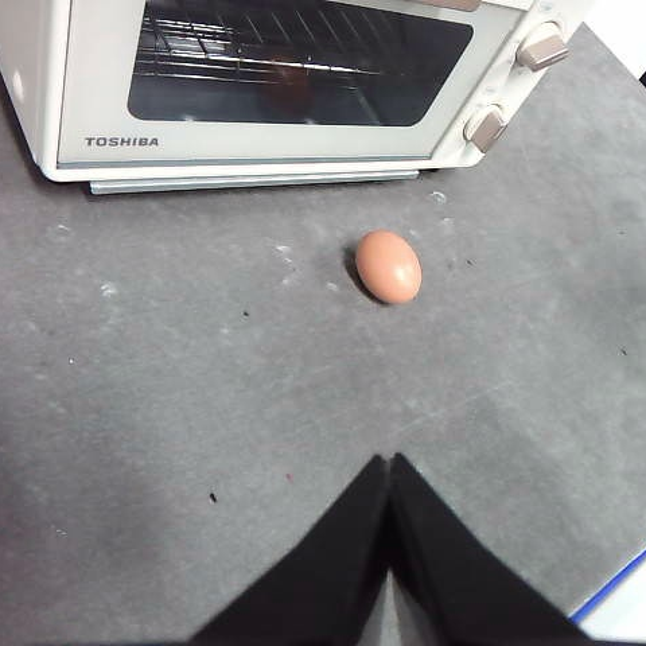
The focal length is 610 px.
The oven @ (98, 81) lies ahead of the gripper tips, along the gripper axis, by 231 mm.
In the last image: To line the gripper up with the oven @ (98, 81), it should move 149 mm left and 77 mm up.
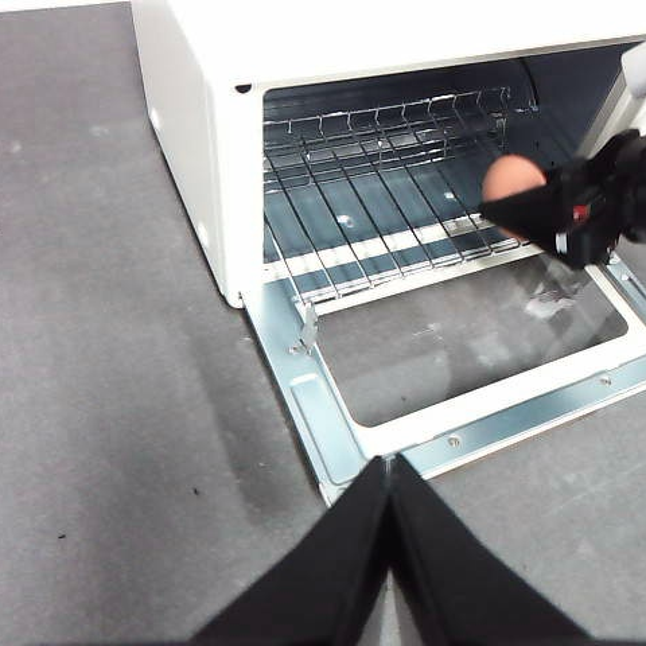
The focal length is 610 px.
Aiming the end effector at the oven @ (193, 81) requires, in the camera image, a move up.
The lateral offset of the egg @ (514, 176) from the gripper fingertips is 85 mm right.
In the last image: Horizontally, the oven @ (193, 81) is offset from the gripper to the left.
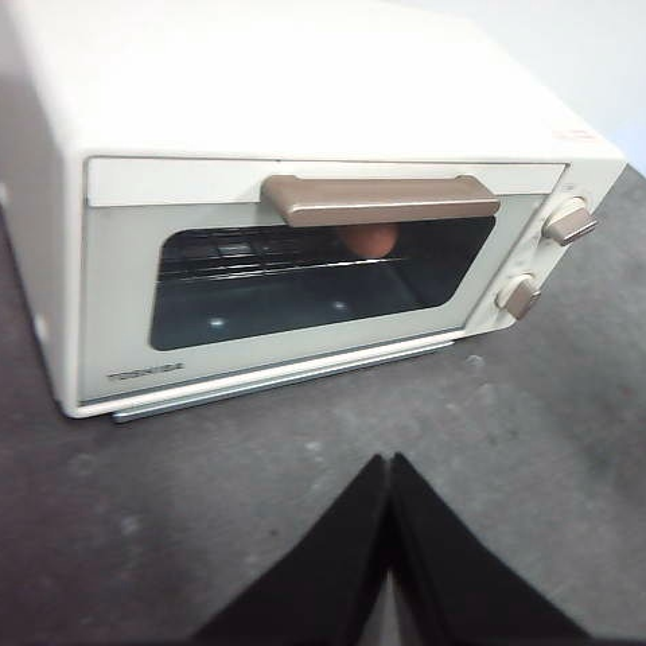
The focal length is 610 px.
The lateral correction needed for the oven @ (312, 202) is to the left.
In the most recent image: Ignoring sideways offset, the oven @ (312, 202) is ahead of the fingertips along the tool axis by 175 mm.
